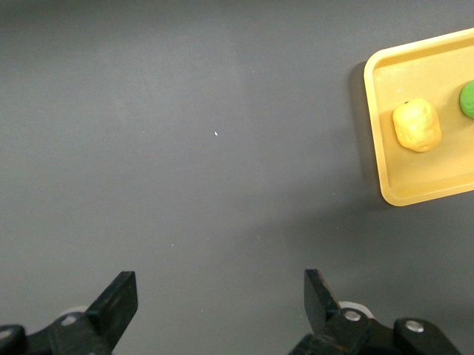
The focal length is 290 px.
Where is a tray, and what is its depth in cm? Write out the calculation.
Pixel: (430, 69)
Endpoints: (417, 42), (440, 197)
Apparent span = √((440 - 417)² + (197 - 42)²) = 157 px
Physical span ≈ 26.4 cm
Distance = focal length · physical span / apparent span = 290 · 26.4 / 157 = 48.8 cm
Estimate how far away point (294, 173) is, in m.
0.515
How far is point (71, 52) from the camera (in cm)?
47.4
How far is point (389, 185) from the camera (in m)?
0.521
